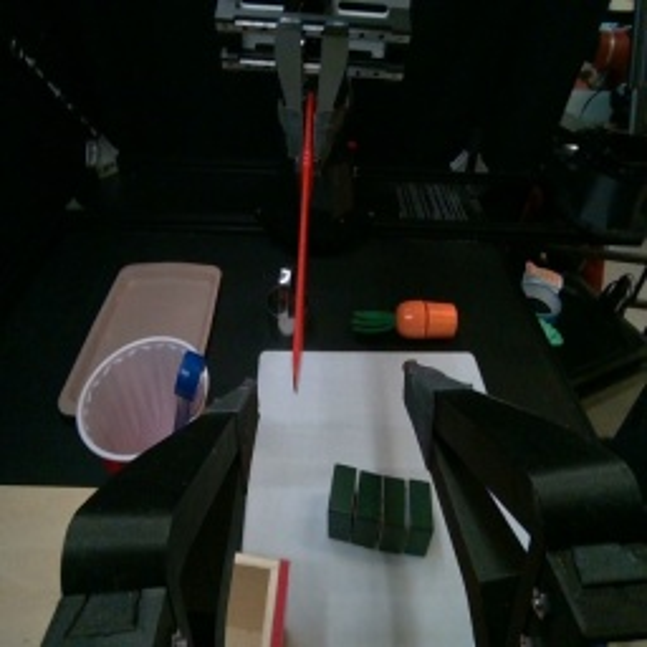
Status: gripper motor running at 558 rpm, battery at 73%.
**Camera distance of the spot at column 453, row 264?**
Approximately 57.2 cm

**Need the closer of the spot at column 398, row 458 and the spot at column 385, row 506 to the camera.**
The spot at column 385, row 506

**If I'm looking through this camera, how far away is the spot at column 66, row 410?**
Approximately 40.2 cm

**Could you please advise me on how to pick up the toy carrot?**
Grip it gently around its orange body rather than by the green leaves.

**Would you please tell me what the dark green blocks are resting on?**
The white board

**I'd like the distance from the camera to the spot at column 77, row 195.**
Approximately 62.2 cm

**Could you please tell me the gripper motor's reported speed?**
558 rpm

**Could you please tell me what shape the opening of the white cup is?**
Round

